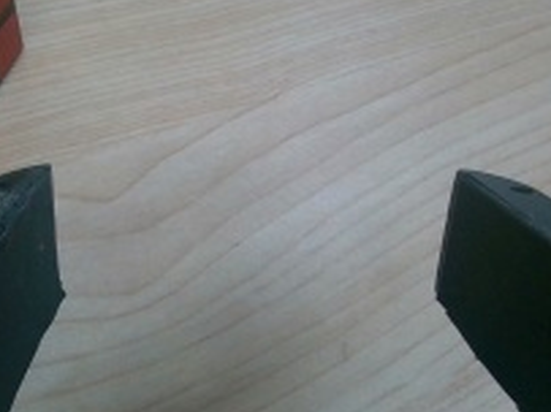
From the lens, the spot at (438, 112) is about 180 mm away.
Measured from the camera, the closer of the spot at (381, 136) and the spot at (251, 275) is the spot at (251, 275).
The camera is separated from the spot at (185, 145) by 154 mm.
